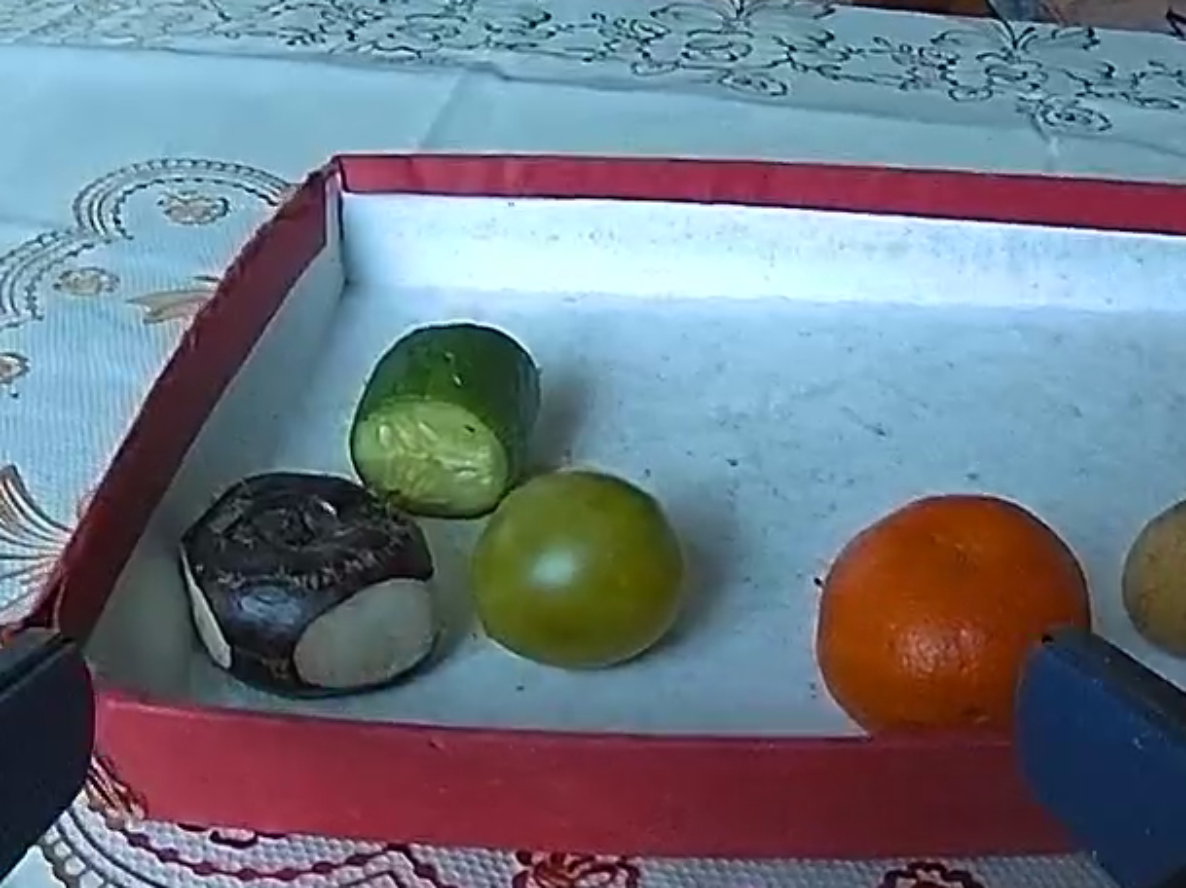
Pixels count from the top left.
Q1. After img = np.flipud(img), which side of the green tomato-like fruit at (575, 565) is the large orange at (949, 608) on, left or right?
A: left
B: right
A1. B

Q2. If this camera image were flipped horizontally once, which side of the green tomato-like fruit at (575, 565) would the large orange at (949, 608) be on: right or left?
A: right
B: left
A2. B

